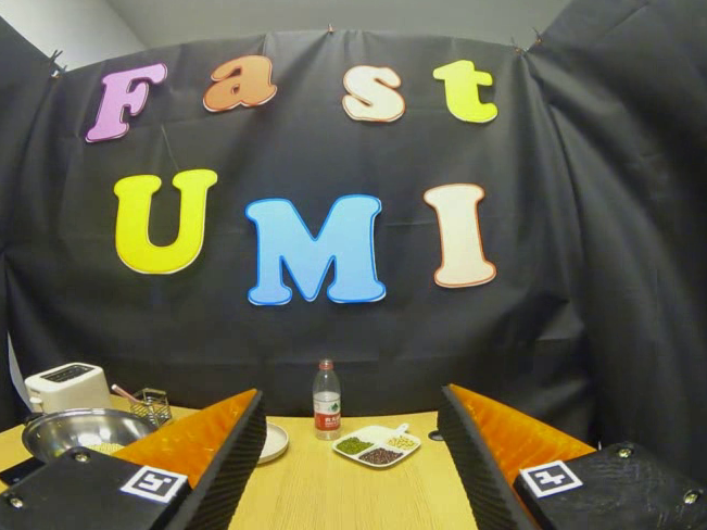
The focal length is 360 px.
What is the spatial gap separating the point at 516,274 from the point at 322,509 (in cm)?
75.1

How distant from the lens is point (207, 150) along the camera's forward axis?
2.884ft

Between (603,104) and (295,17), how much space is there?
228.0 centimetres

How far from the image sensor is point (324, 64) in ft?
3.064

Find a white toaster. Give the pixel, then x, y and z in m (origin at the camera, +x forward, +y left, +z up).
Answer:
[66,387], at (0.501, 0.597, -0.301)

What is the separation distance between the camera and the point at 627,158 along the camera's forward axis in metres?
0.600

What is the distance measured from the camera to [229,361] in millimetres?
824

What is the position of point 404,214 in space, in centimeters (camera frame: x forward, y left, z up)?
(87.5, -13.1, 14.6)

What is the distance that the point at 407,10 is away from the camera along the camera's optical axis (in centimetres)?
180.3

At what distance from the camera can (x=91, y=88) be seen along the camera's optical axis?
0.876m

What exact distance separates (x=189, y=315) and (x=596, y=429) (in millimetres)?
1127

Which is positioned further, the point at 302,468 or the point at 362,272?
the point at 362,272

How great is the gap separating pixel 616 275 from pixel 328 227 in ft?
2.350

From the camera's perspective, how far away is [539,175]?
0.861 metres

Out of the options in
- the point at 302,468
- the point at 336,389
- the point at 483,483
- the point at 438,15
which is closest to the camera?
the point at 483,483

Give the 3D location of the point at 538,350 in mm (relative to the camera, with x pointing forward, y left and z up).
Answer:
(793, -480, -255)

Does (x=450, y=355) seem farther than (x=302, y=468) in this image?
Yes

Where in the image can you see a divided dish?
[376,445]

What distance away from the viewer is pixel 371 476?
0.545 meters

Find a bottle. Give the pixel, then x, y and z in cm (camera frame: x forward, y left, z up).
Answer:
[326,399], at (70.4, 5.7, -33.1)

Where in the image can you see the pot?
(75, 431)
